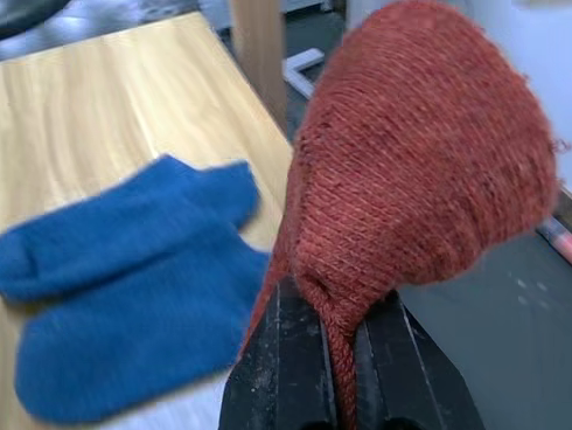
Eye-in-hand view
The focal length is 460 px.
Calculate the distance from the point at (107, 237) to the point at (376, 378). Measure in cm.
27.0 cm
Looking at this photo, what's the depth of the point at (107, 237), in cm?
29.8 cm
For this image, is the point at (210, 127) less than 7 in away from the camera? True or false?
false
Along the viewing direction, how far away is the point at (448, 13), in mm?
75 mm
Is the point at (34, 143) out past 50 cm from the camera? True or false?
false
